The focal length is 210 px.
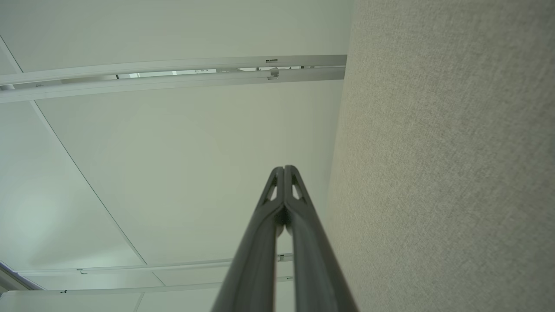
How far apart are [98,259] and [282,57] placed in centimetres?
135.7

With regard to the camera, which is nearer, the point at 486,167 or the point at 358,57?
the point at 486,167

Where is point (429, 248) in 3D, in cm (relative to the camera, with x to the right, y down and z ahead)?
(13.8, 8.4, 18.7)

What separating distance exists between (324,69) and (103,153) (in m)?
0.849

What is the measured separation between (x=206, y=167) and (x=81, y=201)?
0.565 metres

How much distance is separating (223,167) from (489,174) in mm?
795

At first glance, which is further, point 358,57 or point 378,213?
point 358,57

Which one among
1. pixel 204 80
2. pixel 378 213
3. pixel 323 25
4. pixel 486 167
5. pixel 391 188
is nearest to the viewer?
pixel 486 167

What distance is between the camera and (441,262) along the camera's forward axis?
175mm

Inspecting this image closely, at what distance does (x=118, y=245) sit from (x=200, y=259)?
1.350ft

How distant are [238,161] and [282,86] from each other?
335 mm

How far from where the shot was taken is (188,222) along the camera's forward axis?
1.008 meters

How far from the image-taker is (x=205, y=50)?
62.2cm

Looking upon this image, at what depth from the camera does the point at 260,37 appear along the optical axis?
61.0 cm

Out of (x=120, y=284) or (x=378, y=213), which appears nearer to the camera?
(x=378, y=213)

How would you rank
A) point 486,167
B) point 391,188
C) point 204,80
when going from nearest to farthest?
point 486,167, point 391,188, point 204,80

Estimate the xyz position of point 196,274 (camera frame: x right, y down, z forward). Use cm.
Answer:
(-44.6, 66.1, 116.4)

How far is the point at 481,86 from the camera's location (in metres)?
0.135

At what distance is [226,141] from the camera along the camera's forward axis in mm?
782

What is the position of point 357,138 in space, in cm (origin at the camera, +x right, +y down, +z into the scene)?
(12.6, -2.6, 33.3)

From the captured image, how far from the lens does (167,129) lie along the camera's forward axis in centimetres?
74.3

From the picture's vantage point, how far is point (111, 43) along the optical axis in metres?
0.595

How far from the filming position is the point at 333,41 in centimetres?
62.4
